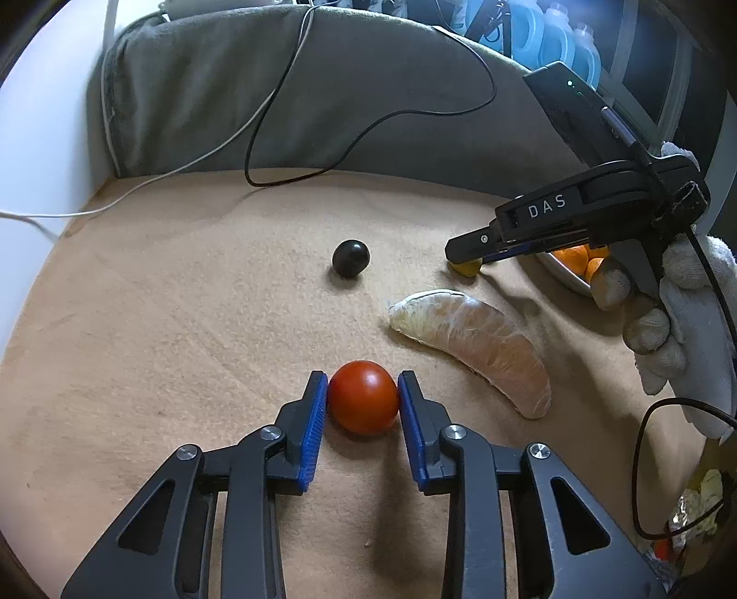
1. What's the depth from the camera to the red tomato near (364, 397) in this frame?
~10.6 cm
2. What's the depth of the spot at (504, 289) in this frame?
~20.3 cm
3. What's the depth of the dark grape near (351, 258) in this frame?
~17.1 cm
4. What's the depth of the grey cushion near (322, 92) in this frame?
~22.1 cm
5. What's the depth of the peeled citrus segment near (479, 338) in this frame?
~14.7 cm
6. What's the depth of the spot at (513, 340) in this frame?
~14.1 cm
